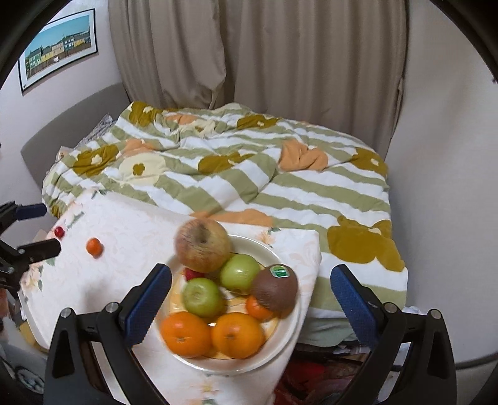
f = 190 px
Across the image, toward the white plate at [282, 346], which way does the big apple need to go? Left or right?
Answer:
Right.
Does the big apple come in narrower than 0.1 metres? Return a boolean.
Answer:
True
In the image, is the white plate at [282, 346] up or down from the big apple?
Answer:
Down.
